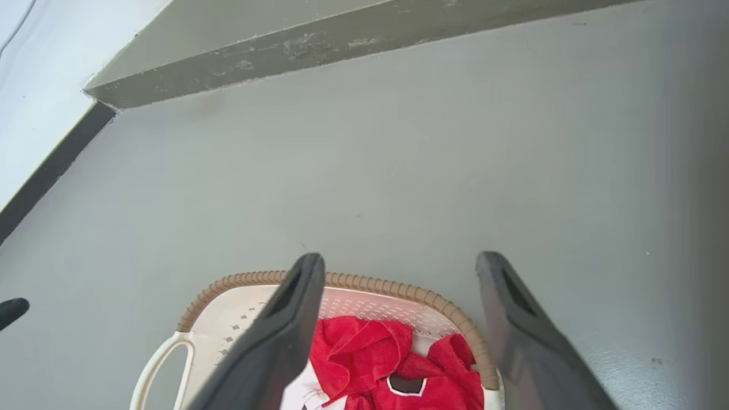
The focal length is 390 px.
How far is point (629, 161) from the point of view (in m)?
0.378

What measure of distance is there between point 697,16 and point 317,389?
568 millimetres

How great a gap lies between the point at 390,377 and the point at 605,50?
0.441 metres

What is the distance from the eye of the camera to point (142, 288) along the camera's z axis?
67.9cm

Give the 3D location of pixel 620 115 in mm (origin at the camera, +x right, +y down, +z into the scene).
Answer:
(275, -97, 404)

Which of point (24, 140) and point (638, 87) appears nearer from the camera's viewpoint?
point (638, 87)

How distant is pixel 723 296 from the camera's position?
0.290m

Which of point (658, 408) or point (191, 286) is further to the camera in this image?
point (191, 286)

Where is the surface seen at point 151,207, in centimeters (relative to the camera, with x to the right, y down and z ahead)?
(-41.4, 0.7, 77.4)

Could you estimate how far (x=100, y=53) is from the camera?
849 mm

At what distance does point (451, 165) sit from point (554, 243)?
0.521 feet

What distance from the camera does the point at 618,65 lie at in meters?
0.430

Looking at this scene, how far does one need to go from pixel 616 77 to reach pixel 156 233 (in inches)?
29.92

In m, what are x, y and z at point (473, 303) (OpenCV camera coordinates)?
(0.112, 0.101, 0.384)

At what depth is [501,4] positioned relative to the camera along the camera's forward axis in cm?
49.9

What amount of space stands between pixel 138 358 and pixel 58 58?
63.9 cm

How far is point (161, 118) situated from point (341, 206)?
0.601 meters

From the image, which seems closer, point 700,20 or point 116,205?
point 700,20

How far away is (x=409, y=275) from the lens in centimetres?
44.0

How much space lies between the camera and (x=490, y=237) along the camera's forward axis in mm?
414

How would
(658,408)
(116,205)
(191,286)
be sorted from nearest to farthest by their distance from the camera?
(658,408) < (191,286) < (116,205)

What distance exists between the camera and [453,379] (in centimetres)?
32.8

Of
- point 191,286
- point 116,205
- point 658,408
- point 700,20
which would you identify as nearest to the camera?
point 658,408
